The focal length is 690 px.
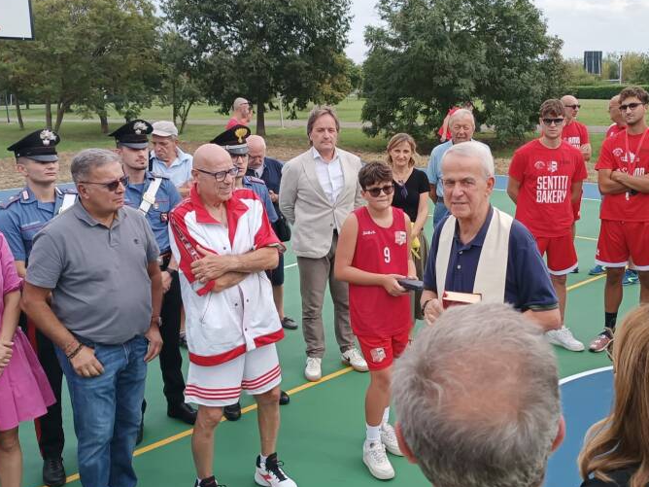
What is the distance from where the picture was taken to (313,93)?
25858 mm

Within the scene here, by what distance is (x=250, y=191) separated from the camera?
4153 millimetres

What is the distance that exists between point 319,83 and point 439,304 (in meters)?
23.6

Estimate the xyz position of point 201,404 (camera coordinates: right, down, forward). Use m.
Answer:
(-0.64, 0.85, 3.74)

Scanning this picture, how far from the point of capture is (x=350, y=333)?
6.17 m

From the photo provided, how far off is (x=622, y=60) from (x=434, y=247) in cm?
8114

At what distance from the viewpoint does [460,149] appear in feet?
10.6

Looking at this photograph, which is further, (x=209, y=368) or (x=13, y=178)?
(x=13, y=178)

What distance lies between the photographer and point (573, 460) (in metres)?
4.29

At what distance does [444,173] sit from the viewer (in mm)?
3244

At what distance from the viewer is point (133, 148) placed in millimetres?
5087

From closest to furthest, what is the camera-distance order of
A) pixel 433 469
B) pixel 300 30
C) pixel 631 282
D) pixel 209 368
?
1. pixel 433 469
2. pixel 209 368
3. pixel 631 282
4. pixel 300 30

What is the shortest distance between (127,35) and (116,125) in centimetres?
1080

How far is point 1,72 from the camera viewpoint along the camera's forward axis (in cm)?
2848

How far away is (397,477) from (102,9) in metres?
28.0

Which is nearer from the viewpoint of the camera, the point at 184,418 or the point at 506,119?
the point at 184,418

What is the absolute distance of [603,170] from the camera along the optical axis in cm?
590

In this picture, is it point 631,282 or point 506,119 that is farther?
point 506,119

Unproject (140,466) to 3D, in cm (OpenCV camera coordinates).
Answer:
(-116, 141, 456)

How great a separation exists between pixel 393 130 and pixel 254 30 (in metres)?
6.12

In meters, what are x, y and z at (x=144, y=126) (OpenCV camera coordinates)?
(-1.34, -0.87, 5.31)

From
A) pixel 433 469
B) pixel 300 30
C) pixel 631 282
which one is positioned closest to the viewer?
pixel 433 469

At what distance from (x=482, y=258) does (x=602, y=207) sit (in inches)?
130
